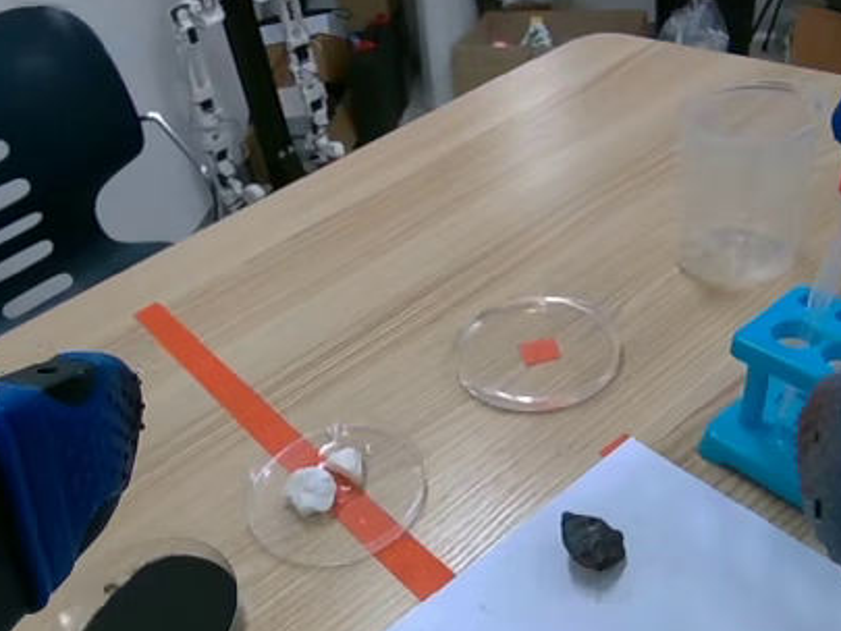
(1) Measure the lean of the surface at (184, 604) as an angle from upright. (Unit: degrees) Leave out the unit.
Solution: 87
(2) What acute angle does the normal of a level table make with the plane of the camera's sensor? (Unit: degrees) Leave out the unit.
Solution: 36
